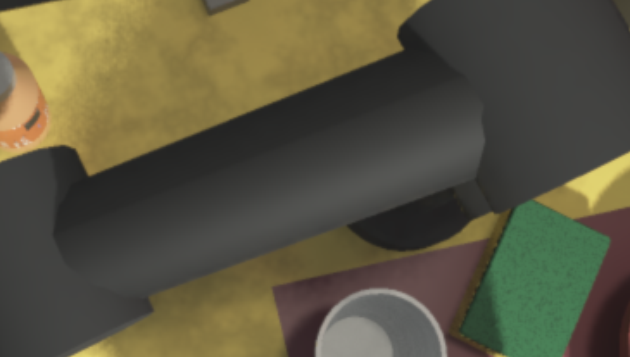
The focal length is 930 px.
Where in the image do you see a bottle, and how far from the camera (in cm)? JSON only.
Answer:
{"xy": [4, 100], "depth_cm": 53.1}

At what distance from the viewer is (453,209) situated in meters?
0.626

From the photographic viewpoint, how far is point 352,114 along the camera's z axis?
36.9 cm

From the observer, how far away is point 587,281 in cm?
63.7

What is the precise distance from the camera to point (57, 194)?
39.1cm

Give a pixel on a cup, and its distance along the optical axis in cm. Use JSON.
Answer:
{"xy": [380, 356], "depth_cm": 63.2}

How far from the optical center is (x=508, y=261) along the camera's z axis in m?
0.631
